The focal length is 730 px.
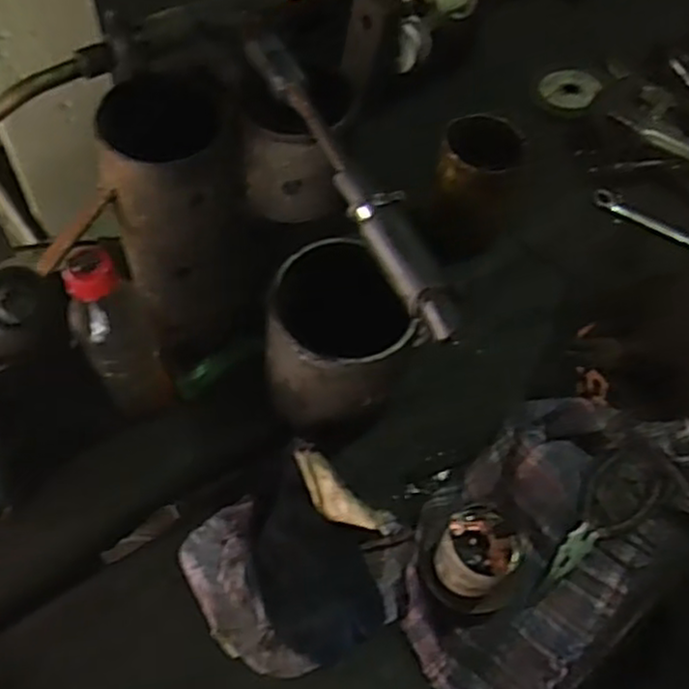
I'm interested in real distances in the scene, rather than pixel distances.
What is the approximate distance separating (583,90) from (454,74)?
6.13 inches

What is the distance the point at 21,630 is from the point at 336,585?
0.23 meters

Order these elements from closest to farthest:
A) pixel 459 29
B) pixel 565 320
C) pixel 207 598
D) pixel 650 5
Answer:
pixel 207 598 → pixel 565 320 → pixel 459 29 → pixel 650 5

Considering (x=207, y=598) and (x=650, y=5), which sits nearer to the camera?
(x=207, y=598)

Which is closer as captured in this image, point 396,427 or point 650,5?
point 396,427

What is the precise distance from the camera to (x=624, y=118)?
0.80m

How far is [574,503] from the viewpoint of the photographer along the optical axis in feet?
1.96

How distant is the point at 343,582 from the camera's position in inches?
21.79

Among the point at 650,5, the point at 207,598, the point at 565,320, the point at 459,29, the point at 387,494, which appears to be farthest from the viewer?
the point at 650,5

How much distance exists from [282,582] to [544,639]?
0.643ft

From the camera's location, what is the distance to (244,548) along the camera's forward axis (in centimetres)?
55.1

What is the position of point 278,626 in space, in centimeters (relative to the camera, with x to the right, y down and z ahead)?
(-4.9, 20.7, 53.9)

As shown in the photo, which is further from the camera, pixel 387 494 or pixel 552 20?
pixel 552 20

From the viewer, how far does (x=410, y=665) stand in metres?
0.53

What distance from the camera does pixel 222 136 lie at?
48.0 cm

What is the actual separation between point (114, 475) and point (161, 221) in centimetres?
22.6

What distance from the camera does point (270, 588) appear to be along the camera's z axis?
0.55 m

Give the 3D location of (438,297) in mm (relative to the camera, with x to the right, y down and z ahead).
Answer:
(51, -26, 406)

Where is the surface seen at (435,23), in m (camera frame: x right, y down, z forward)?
(0.093, -0.332, 0.761)

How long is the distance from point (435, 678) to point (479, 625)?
5.3 centimetres

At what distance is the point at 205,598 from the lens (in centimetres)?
54.1

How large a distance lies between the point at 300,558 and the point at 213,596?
70 mm

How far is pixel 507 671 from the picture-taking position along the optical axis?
534mm
